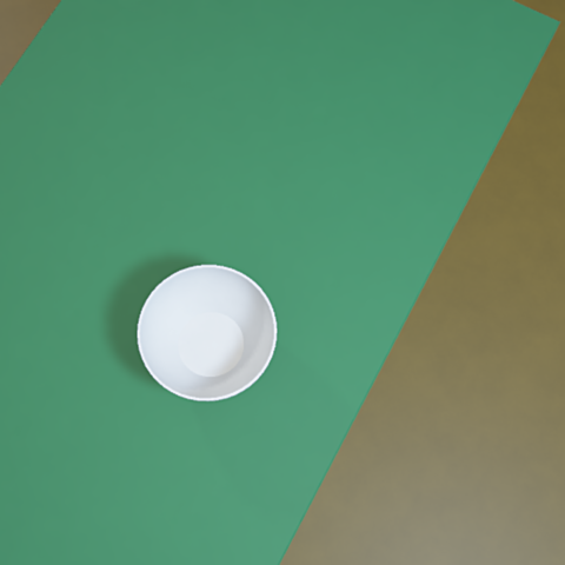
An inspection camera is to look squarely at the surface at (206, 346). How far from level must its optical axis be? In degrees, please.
90 deg
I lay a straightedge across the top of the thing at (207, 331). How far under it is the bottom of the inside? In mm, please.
59 mm
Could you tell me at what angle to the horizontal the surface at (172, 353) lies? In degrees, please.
45 deg
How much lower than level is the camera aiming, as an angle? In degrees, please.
73 deg
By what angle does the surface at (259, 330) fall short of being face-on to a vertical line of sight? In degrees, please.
55 deg
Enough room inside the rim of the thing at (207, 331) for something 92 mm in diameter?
yes
